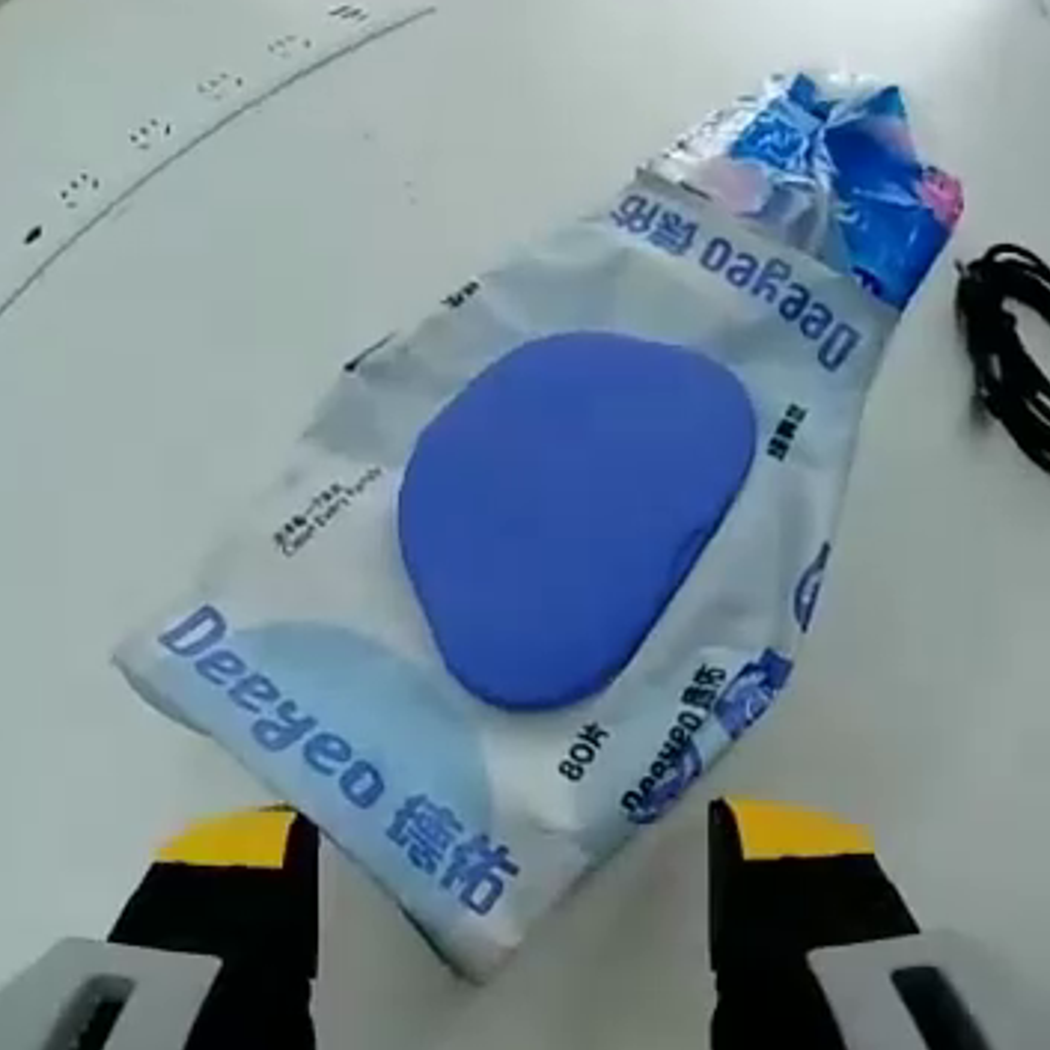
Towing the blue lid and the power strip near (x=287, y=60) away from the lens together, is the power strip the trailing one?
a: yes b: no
b: no

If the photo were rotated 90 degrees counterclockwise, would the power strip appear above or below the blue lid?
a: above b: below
b: below

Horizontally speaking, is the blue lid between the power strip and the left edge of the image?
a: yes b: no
b: no

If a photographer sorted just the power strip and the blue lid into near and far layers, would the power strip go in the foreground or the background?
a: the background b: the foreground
a: the background

